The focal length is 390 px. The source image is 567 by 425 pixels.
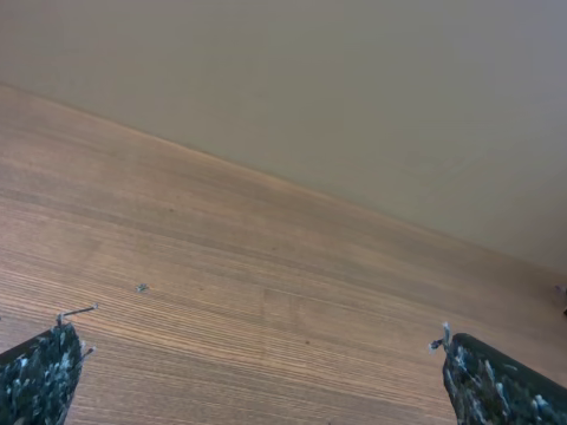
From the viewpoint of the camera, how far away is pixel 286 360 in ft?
1.05

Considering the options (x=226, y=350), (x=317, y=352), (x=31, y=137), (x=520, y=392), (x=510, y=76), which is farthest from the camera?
(x=510, y=76)

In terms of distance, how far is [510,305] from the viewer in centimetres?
57.6

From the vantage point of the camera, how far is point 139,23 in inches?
20.18

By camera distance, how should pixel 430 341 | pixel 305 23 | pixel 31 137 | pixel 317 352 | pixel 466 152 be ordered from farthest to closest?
pixel 466 152, pixel 305 23, pixel 31 137, pixel 430 341, pixel 317 352

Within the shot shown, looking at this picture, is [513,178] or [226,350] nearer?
[226,350]

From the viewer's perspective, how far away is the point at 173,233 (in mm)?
402

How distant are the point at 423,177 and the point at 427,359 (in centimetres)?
35.0

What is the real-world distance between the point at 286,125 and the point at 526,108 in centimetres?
37.4

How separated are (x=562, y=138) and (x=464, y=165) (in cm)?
15.8

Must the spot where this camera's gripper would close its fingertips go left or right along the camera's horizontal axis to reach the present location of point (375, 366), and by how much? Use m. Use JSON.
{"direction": "right", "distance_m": 0.089}

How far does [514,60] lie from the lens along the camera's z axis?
0.57 m

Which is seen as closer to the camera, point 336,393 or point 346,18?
point 336,393

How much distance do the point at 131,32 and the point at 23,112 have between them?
180 millimetres

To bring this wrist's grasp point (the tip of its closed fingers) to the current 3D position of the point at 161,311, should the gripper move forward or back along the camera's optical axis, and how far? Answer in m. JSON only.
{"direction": "forward", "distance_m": 0.217}

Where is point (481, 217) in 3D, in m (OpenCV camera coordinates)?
(0.359, 0.010, 0.707)

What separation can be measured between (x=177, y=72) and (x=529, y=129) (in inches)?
21.94

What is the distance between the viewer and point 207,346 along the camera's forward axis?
300 millimetres

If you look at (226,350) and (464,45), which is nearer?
(226,350)

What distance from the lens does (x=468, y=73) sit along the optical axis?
0.57 meters

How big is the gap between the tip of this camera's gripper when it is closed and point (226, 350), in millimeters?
228

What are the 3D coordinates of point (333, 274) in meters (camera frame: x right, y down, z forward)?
(0.059, 0.074, 0.458)

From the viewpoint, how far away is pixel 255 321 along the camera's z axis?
0.34m

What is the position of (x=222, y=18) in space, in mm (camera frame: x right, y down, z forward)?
(-83, -264, 517)

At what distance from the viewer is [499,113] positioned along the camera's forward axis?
0.61 metres

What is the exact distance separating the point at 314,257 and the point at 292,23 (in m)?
0.32

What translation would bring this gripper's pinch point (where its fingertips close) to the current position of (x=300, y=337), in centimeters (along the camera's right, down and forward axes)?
(2.0, 8.0, 25.5)
